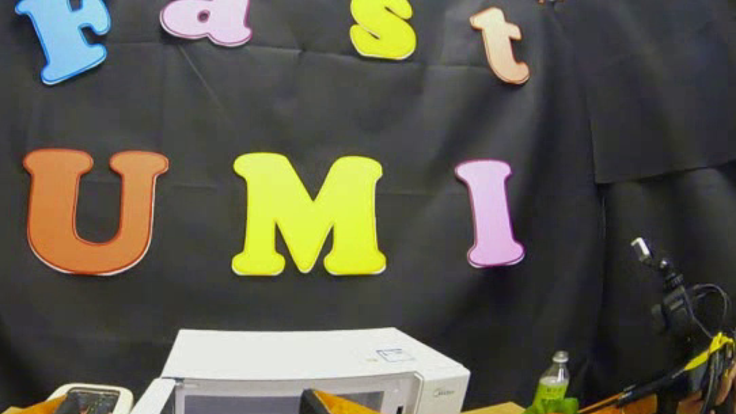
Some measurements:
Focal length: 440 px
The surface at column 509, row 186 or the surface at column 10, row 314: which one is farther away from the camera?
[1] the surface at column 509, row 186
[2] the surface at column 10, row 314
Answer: [1]
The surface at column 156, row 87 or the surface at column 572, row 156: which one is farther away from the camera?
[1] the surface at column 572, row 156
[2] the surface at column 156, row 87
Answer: [1]
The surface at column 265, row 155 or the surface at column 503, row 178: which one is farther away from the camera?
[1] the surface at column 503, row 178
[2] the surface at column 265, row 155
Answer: [1]
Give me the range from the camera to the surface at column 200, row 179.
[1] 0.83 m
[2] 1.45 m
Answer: [1]
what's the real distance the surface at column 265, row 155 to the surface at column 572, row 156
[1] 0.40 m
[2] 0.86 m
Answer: [2]
